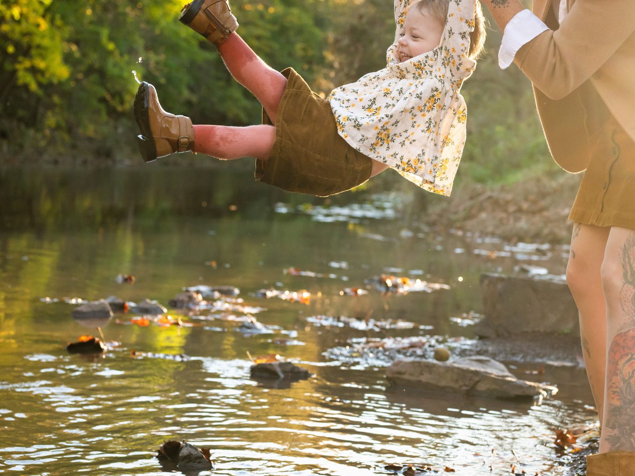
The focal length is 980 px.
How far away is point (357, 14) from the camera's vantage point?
22552mm

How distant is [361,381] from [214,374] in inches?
36.4

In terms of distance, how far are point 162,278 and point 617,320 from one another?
24.3ft

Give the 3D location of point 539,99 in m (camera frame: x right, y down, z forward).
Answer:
(0.82, -0.51, 3.58)

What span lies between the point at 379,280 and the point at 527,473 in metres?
6.54

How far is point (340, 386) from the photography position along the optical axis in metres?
5.98

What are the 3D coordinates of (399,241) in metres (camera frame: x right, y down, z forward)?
(1.37, 0.06, 16.41)

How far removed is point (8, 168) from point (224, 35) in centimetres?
2794

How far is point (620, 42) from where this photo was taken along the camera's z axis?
10.3ft

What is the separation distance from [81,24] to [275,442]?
32586 mm

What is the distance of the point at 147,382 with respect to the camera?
565cm

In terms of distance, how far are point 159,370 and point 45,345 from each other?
92cm

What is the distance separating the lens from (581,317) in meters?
3.64

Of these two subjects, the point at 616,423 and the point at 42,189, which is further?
the point at 42,189

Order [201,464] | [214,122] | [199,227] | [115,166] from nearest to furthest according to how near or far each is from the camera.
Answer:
[201,464] → [199,227] → [115,166] → [214,122]

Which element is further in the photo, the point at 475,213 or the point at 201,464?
the point at 475,213

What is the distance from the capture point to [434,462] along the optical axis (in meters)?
4.48

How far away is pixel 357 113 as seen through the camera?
422cm

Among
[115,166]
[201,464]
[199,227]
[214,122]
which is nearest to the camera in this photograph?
[201,464]

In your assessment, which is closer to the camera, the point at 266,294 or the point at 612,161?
the point at 612,161

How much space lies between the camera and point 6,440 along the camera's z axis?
4.29 metres

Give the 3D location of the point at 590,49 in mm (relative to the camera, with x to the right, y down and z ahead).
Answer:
(888, -614, 3152)

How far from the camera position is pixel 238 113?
173 feet
